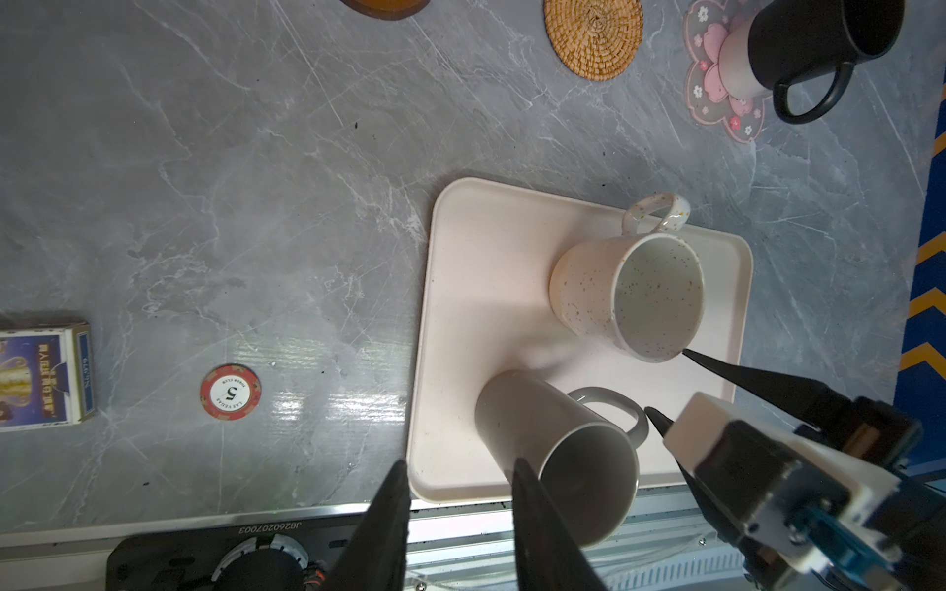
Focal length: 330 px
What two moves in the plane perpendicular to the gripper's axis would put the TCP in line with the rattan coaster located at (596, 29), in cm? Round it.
The alignment correction needed for the rattan coaster located at (596, 29) in the gripper frame is 13 cm to the right and 15 cm up.
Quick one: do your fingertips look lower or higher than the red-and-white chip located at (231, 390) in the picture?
In the picture, the fingertips appear lower than the red-and-white chip located at (231, 390).
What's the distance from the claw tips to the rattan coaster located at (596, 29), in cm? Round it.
I'd put it at 38 cm.
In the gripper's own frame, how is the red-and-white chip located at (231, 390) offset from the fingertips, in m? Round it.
The fingertips will meet the red-and-white chip located at (231, 390) after a gripper-frame move of 0.17 m to the left, 0.09 m down and 0.13 m forward.
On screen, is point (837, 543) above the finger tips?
No.
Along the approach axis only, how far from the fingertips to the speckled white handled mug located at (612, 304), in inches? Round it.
Around 6 in forward.
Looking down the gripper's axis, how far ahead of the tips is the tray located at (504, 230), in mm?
About 234 mm along the axis.
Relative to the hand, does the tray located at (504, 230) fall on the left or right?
Right, no doubt.
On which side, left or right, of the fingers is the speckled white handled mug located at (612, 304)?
It's right for the speckled white handled mug located at (612, 304).
